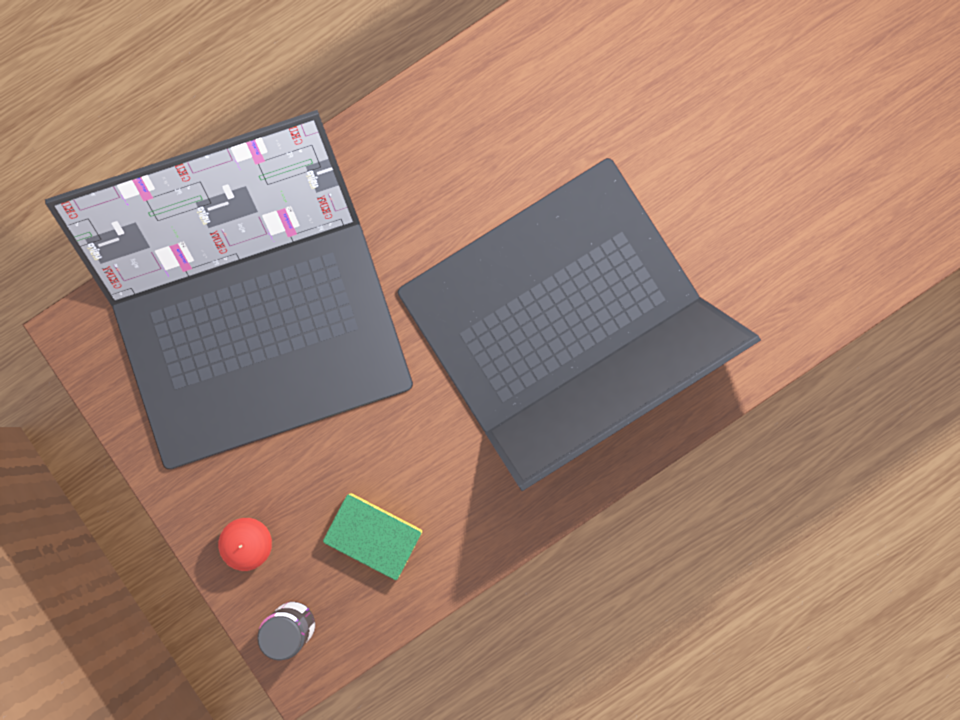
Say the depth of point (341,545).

1.97 m

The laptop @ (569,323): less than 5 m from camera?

Yep

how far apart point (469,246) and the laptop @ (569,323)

0.17 m

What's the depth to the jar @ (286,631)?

1.85 m

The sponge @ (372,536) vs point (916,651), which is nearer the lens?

The sponge @ (372,536)

